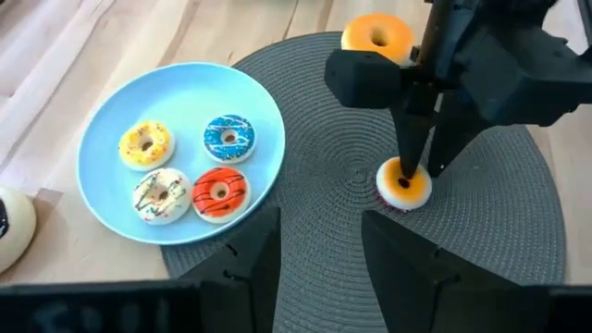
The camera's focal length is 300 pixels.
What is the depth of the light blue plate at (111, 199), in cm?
26.9
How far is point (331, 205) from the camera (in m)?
0.271
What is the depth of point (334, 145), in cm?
29.7
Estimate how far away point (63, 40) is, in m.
0.347
